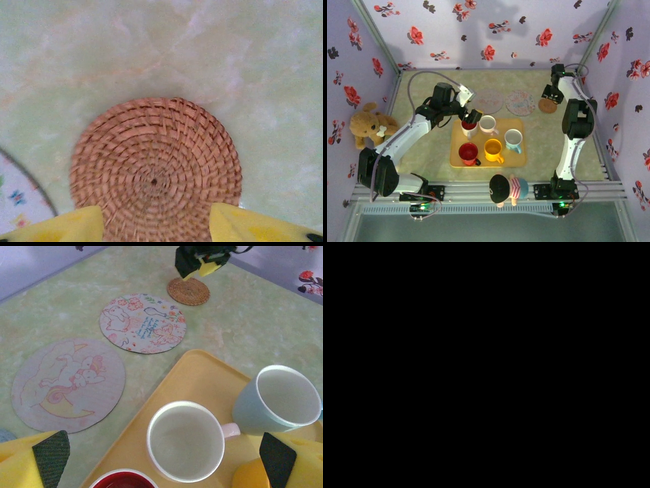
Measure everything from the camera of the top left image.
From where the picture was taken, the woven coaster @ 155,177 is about 5.2 inches away.
